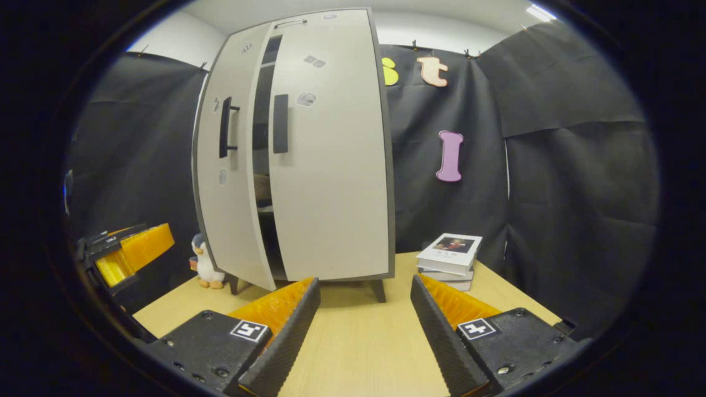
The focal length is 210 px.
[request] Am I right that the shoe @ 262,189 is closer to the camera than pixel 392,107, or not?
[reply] Yes.
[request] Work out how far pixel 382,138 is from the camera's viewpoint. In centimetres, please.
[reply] 42.6 centimetres.
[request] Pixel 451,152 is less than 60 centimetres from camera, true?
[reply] No.
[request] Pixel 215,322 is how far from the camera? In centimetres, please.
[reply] 6.1 centimetres.
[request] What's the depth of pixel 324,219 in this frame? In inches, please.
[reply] 16.7 inches.
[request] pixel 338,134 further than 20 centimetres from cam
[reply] Yes.
